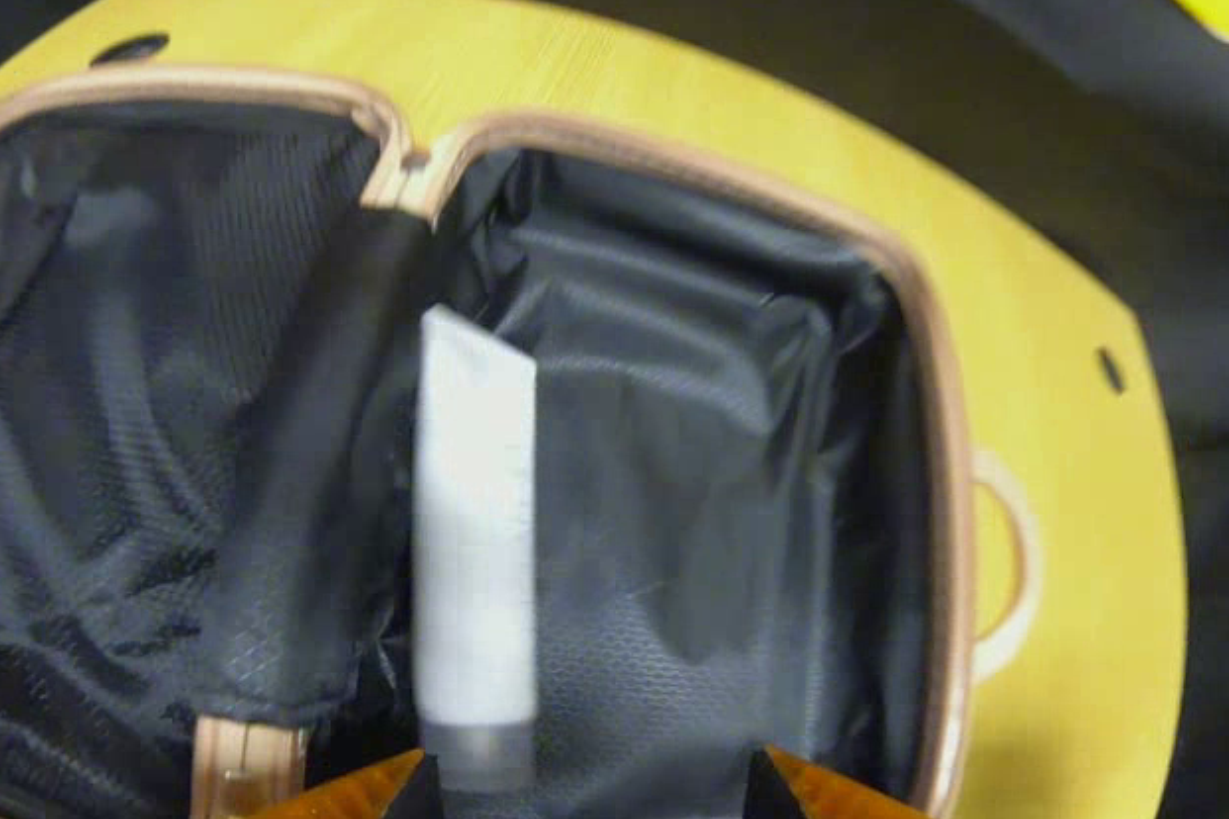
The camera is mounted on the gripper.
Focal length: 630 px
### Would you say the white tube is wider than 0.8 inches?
yep

